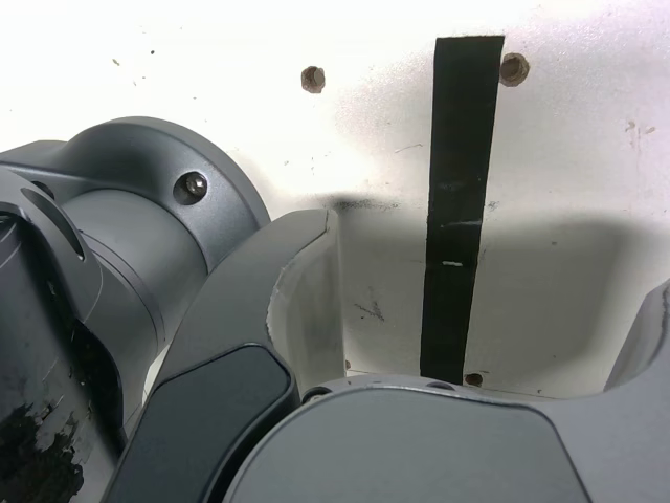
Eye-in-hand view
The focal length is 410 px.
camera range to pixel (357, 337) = 19.6 centimetres.
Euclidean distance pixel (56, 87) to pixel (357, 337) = 16.8 centimetres.
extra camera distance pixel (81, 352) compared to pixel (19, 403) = 2.3 centimetres.
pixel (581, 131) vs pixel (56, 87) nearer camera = Pixel (581, 131).
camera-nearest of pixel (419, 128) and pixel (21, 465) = Pixel (21, 465).
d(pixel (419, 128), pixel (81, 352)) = 12.6 centimetres.
